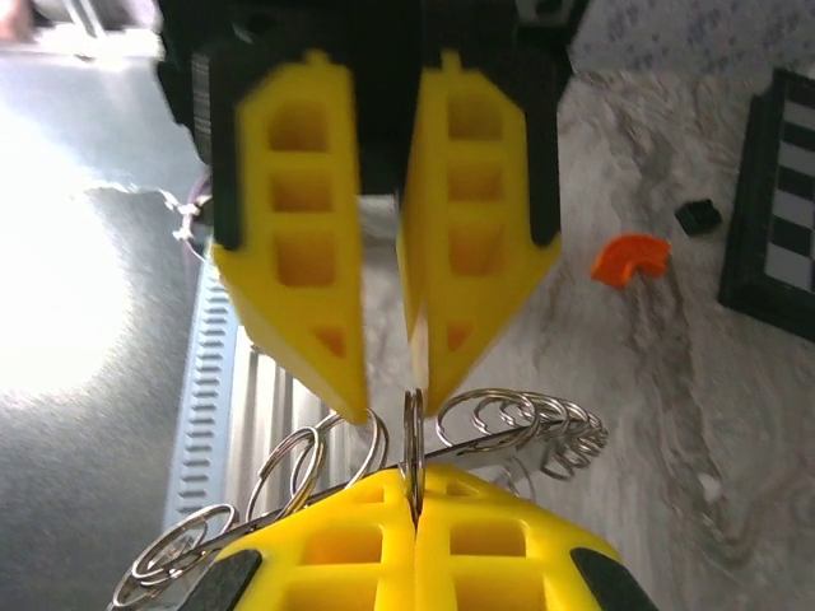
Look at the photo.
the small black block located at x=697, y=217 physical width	3.6 cm
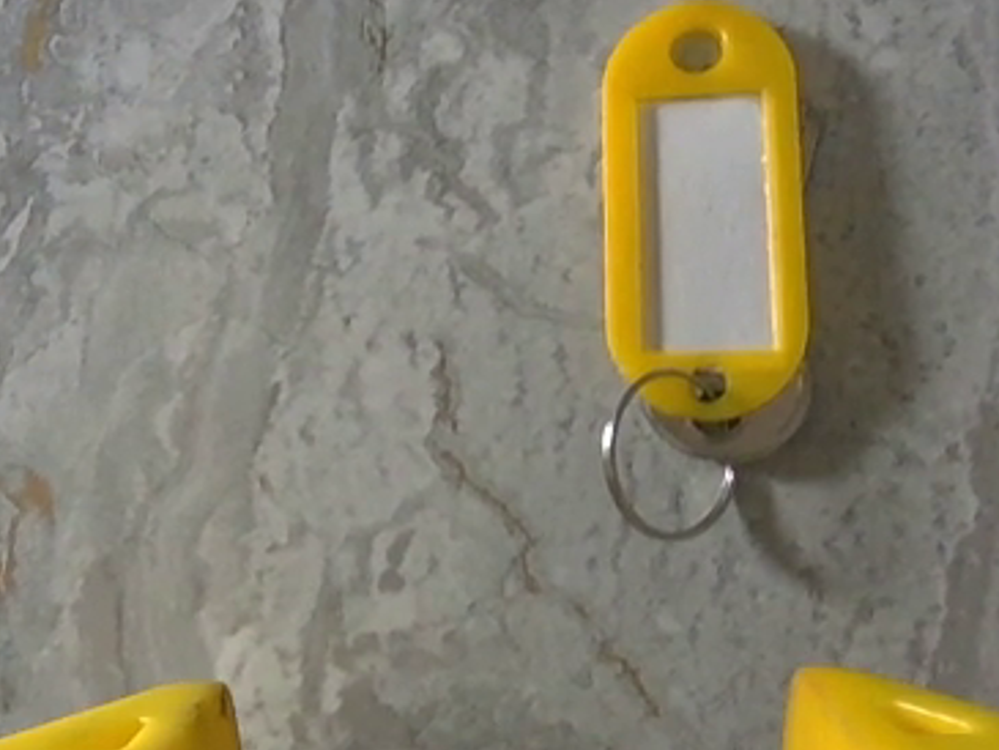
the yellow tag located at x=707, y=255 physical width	2.1 cm
